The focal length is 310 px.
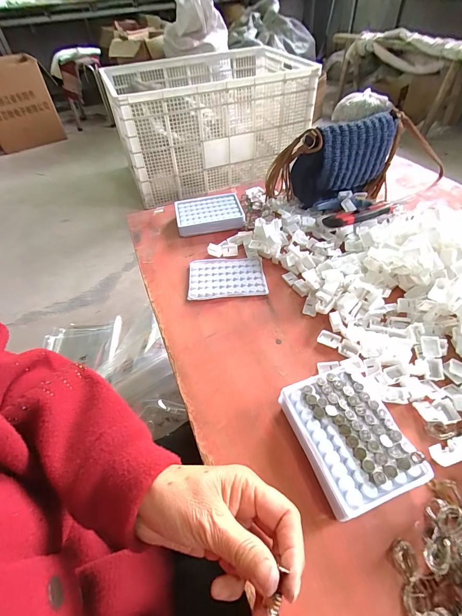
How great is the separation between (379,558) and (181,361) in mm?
285

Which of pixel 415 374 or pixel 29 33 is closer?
pixel 415 374

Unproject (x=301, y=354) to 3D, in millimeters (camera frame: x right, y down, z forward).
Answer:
(94, 62, 415)

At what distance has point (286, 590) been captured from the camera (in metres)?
0.179

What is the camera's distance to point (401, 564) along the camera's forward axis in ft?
0.852

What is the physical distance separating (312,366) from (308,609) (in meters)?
0.230

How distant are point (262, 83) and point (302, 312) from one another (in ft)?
5.008

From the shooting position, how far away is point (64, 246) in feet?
4.818

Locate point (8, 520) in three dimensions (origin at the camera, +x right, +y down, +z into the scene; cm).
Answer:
(-14.5, 13.9, 20.1)

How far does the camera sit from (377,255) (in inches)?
17.95

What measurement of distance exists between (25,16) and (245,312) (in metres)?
2.576

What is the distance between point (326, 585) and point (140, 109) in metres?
1.664

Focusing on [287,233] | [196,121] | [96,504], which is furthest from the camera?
[196,121]

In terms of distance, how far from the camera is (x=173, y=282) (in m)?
0.517

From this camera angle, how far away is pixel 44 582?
203 millimetres

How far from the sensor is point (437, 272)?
450mm

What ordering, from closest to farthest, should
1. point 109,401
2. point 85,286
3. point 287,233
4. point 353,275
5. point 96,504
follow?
point 96,504
point 109,401
point 353,275
point 287,233
point 85,286

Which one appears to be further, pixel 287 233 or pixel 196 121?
pixel 196 121

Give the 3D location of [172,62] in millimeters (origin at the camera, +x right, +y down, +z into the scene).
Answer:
(-335, -1399, 1761)

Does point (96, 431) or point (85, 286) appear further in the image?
point (85, 286)

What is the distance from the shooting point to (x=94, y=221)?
1.661 metres

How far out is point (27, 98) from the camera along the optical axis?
6.598 feet

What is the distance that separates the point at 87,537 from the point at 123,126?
1569 millimetres
